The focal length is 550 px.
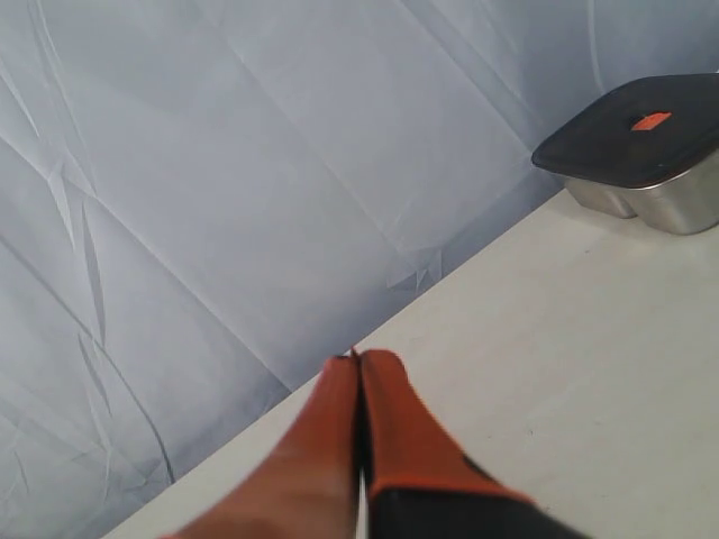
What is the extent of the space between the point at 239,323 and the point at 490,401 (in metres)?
0.38

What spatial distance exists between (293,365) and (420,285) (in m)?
0.21

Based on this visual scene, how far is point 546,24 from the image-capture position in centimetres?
67.7

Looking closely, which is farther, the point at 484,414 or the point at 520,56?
the point at 520,56

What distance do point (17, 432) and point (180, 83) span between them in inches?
19.73

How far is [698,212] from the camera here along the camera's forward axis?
0.47 m

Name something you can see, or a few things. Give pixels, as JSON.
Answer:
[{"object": "dark lid", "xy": [642, 152]}]

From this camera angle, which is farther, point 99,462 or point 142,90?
point 99,462

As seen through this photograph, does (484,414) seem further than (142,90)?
No

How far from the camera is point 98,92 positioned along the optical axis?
62.1cm

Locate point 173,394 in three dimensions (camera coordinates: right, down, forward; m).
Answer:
(-0.248, 0.198, 0.750)

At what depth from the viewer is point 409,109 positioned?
2.236 feet

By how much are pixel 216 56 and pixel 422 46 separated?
0.788 feet

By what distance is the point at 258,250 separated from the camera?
0.71 meters

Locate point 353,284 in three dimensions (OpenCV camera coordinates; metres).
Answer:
(-0.006, 0.050, 0.743)

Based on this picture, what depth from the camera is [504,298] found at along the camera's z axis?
585 mm

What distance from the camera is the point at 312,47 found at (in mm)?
641

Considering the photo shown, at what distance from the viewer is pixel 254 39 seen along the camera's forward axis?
0.63m
